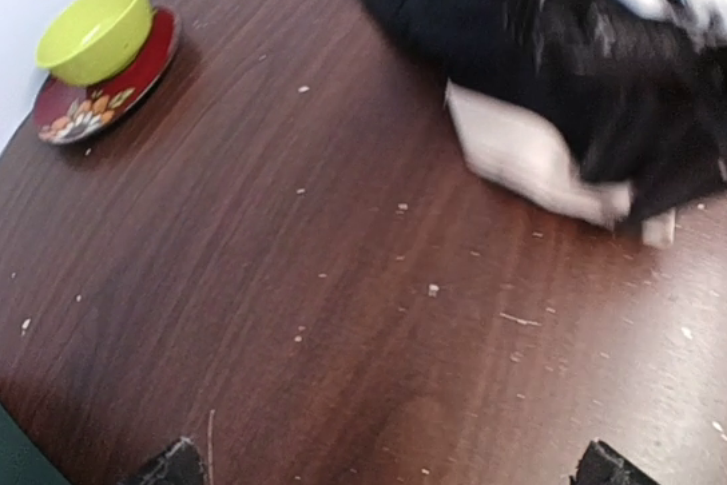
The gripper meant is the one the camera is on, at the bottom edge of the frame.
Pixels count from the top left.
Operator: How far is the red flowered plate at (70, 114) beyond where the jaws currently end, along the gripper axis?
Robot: Estimated 0.258 meters.
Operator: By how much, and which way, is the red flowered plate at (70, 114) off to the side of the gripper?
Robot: Close to 0.268 meters left.
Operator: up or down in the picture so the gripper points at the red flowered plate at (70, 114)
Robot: Head up to aim at the red flowered plate at (70, 114).
